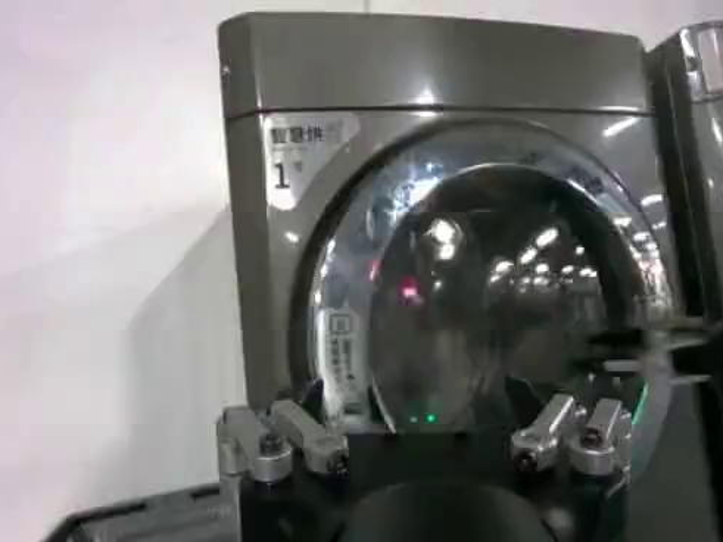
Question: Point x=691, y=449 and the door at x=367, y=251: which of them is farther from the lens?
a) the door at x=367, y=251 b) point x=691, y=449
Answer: b

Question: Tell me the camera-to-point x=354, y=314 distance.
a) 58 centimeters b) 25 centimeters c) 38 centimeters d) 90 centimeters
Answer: a

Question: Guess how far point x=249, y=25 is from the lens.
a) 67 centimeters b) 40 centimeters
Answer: a

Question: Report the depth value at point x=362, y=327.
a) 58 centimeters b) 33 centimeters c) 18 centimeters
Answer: a

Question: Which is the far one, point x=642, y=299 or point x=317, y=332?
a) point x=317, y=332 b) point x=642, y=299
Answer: b

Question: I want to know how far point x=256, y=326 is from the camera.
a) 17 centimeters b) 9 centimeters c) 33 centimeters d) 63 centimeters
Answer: d

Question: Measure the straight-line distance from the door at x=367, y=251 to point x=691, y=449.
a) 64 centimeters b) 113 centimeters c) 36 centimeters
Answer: a

